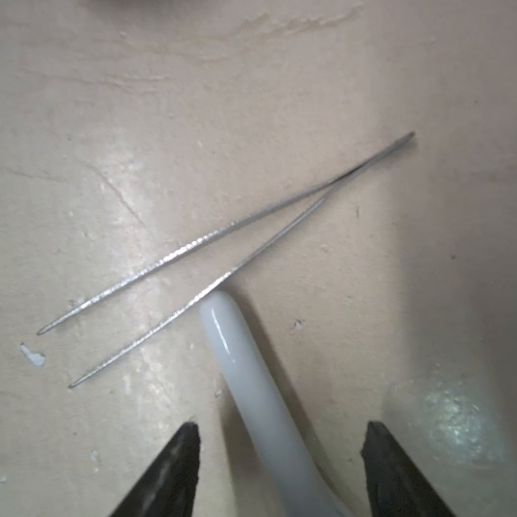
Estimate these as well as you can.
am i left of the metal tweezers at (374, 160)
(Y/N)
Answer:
Y
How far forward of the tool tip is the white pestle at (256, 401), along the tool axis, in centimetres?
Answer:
The white pestle at (256, 401) is 1.6 cm ahead.
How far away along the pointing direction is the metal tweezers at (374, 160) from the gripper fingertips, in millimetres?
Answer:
51 mm or so.
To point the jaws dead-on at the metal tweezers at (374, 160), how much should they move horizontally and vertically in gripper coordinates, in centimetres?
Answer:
You'd move 3.3 cm to the right and 6.8 cm up.
